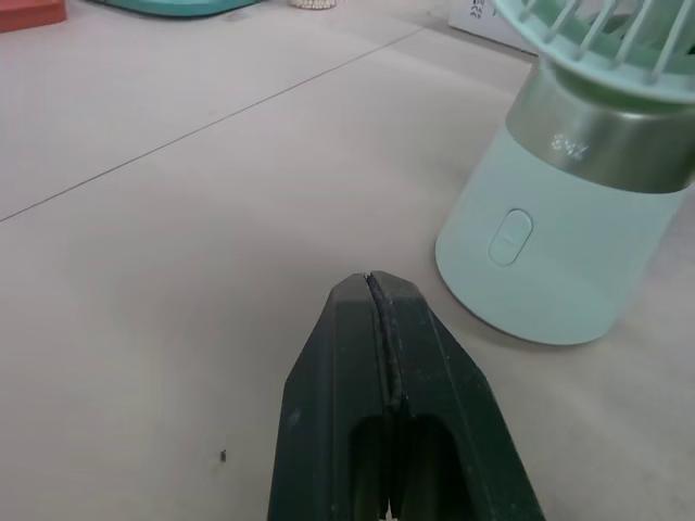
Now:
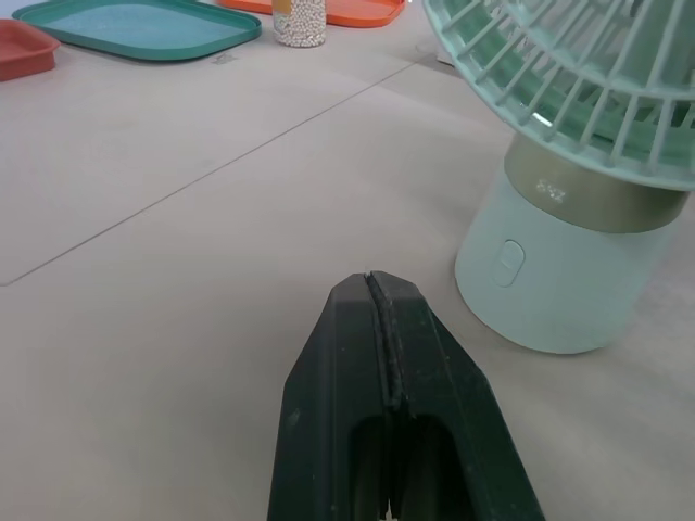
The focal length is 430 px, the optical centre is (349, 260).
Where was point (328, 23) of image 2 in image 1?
out of view
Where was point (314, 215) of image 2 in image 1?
[317, 162]
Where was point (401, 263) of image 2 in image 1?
[400, 208]
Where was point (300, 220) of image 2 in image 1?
[303, 166]
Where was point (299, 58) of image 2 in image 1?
[309, 19]
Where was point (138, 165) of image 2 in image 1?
[148, 111]
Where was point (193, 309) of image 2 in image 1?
[197, 240]
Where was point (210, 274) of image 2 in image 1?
[214, 209]
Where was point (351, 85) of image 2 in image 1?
[360, 46]
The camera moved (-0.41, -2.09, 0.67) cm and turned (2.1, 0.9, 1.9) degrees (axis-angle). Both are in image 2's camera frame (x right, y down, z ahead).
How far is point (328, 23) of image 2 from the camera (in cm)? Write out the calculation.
Same point in image 1: out of view, so can't triangulate
Depth ≈ 50.4 cm
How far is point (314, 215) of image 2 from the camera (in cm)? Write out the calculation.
Same point in image 1: (317, 162)
Lens distortion: small
Without the rotation = (317, 162) rotated by (-2.1, -0.9, -1.9) degrees = (308, 180)
Shift in y = 180 - 215 = -35 px
Pixels from centre = 180 - 260 = -80 px
Depth = (focal length × move down - pixels from centre × move ahead) / shift = (430 × (-2.09) - (-80) × 0.67) / (-35) = (-898.7 - (-53.6)) / (-35) = -845.1 / (-35) = 24.1 cm
